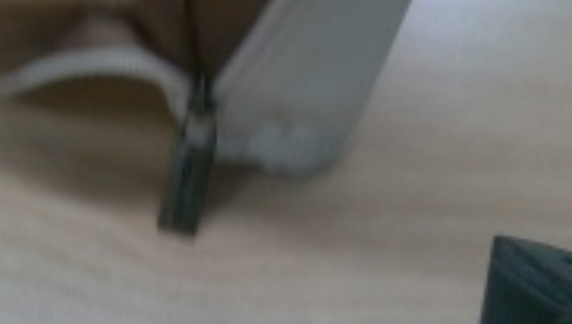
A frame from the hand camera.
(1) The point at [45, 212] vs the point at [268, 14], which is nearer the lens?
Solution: The point at [268, 14] is nearer the lens.
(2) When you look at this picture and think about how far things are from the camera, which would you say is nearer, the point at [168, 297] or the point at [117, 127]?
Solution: The point at [168, 297] is nearer the lens.
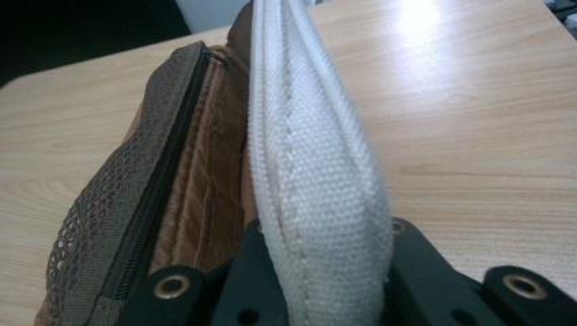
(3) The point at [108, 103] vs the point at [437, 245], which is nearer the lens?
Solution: The point at [437, 245] is nearer the lens.
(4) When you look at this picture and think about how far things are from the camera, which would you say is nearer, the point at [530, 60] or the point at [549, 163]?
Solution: The point at [549, 163] is nearer the lens.
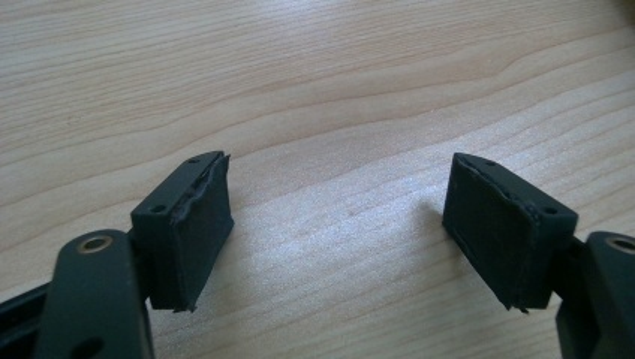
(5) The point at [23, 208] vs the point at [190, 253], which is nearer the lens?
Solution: The point at [190, 253] is nearer the lens.
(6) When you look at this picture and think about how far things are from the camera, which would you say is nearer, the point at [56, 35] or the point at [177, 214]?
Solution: The point at [177, 214] is nearer the lens.
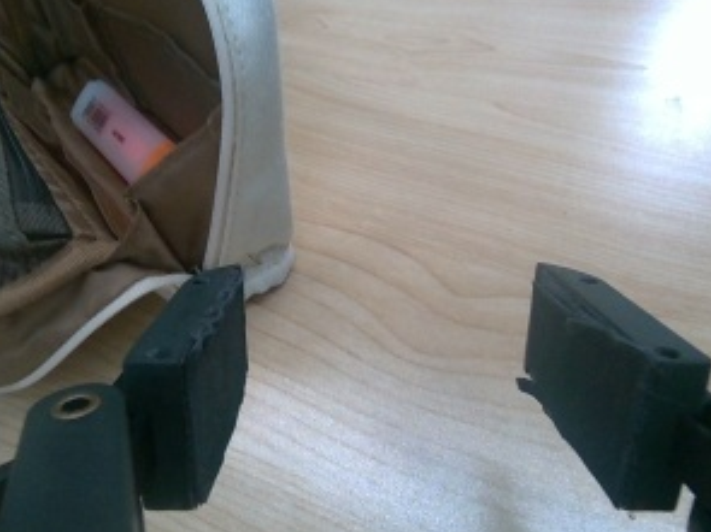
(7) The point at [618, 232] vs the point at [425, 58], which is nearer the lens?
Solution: The point at [618, 232] is nearer the lens.
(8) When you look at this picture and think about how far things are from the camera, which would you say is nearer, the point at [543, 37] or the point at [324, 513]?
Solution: The point at [324, 513] is nearer the lens.
